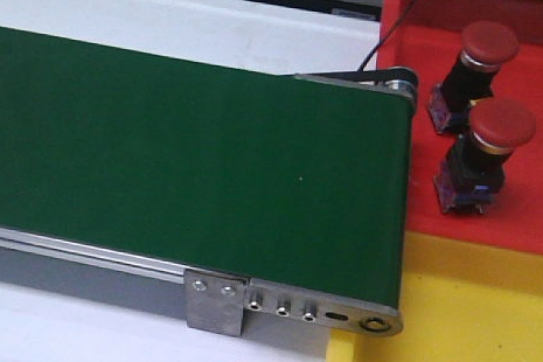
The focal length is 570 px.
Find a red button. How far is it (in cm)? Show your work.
Location: (489, 42)
Edge pixels: (463, 43), (519, 43)
Size in pixels = 519 - 463 = 56 px
True size ≈ 3.6 cm
Distance from the camera = focal length * true size / size in pixels = 570 * 3.6 / 56 = 36.6 cm
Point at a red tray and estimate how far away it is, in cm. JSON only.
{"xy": [541, 211], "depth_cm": 40.3}
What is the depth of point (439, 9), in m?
0.486
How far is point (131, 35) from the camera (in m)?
0.490
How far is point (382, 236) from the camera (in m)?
0.309
